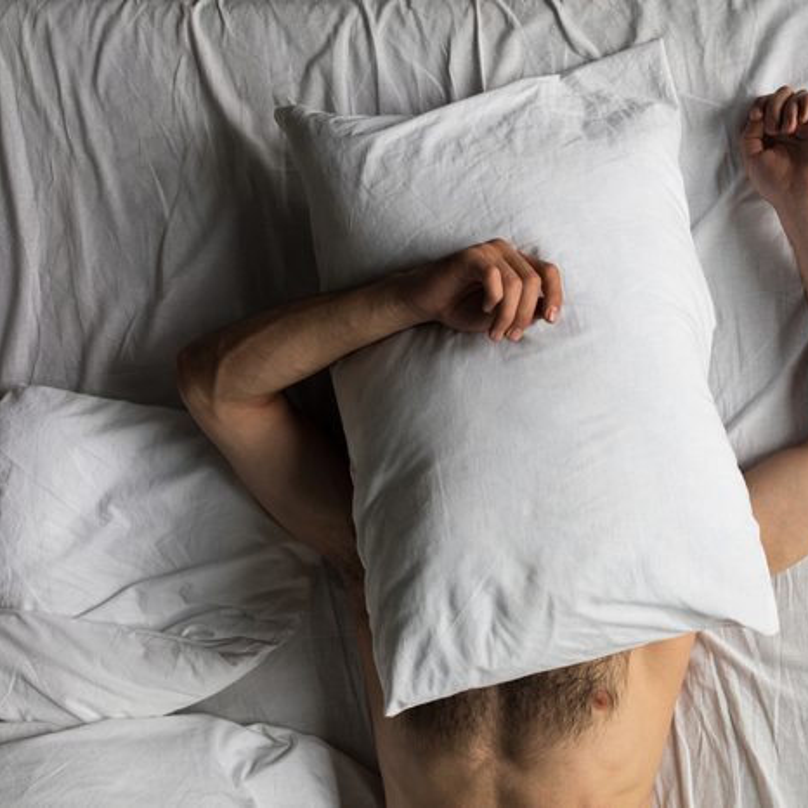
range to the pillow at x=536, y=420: 175 centimetres
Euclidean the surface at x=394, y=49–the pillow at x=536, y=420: 58 centimetres
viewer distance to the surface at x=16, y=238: 209 centimetres
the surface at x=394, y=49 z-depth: 207 centimetres
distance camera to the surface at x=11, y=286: 210 centimetres
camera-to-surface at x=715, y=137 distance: 205 centimetres
